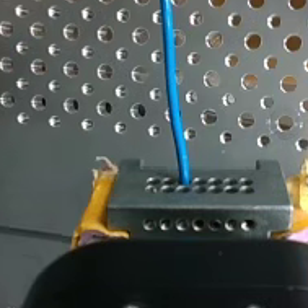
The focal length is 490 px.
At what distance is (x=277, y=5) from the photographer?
23.6cm

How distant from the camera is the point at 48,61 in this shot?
0.280 meters

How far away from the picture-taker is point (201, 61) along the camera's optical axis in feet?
0.829

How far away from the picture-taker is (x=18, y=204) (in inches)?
11.90

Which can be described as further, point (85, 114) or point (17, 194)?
point (17, 194)

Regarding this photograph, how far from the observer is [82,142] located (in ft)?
0.927

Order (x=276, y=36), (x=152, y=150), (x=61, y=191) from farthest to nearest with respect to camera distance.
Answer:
1. (x=61, y=191)
2. (x=152, y=150)
3. (x=276, y=36)

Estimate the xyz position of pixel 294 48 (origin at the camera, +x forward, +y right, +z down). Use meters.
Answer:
(0.239, 0.070, -0.053)

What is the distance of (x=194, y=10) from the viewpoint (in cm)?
24.9

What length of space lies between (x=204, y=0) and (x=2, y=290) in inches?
8.46

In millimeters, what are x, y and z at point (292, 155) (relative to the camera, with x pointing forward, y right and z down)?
(247, 71, 1)

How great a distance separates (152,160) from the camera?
10.69 inches

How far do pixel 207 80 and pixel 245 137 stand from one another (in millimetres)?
36

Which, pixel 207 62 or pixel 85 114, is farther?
pixel 85 114

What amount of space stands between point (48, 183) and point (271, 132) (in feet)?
0.439

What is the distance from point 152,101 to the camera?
0.265 m

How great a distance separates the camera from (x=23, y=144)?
0.294m

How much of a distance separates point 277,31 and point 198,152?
74 millimetres

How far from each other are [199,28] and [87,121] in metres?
0.083

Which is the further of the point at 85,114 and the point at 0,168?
the point at 0,168

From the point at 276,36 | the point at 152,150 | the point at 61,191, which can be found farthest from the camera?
the point at 61,191

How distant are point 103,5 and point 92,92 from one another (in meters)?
0.047

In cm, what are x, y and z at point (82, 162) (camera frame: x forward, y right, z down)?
(28.5, -4.1, 0.5)
